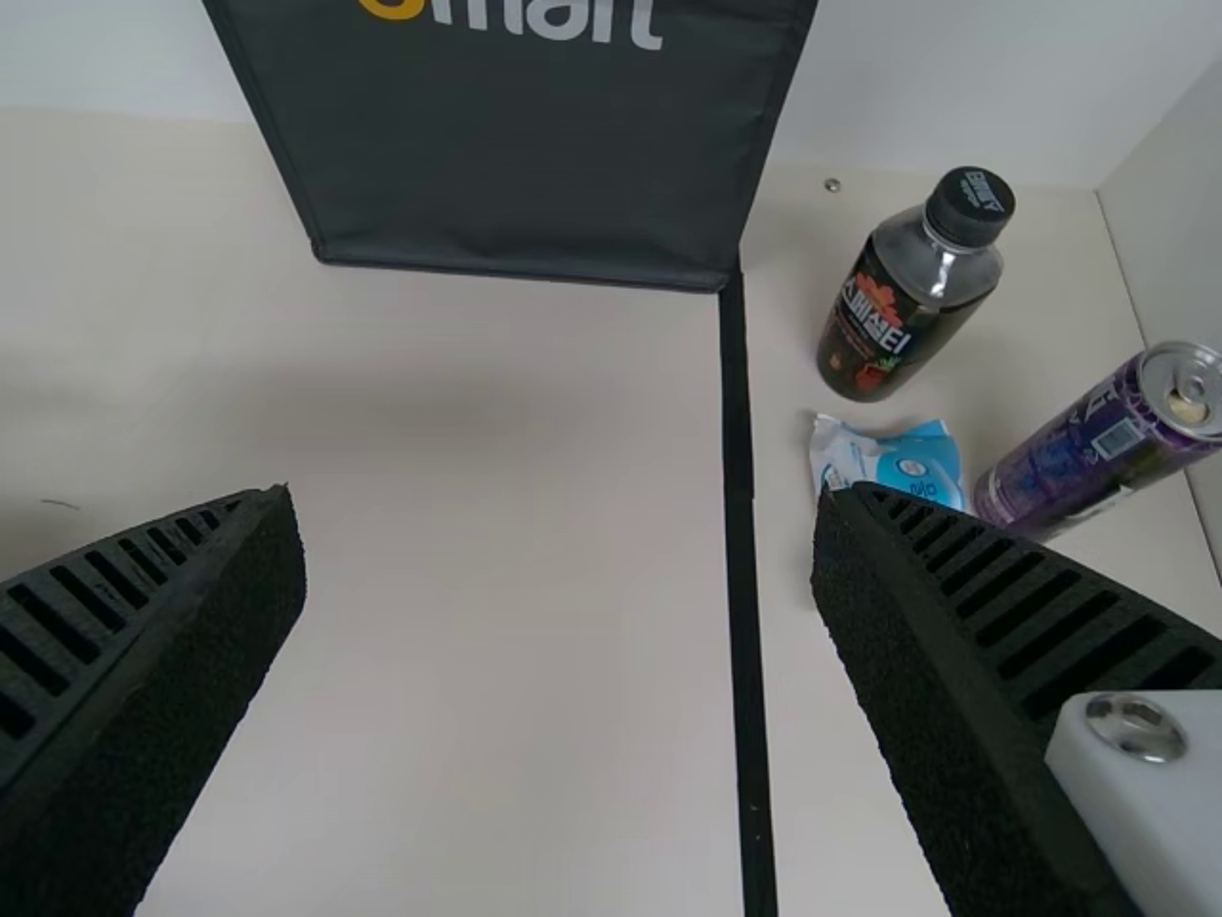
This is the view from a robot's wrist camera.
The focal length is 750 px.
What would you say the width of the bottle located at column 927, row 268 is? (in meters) 0.069 m
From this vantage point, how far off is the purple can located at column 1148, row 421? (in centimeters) 35.2 cm
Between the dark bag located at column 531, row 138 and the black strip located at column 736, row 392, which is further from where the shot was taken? the black strip
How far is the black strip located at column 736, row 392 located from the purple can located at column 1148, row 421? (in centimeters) 23.1 cm
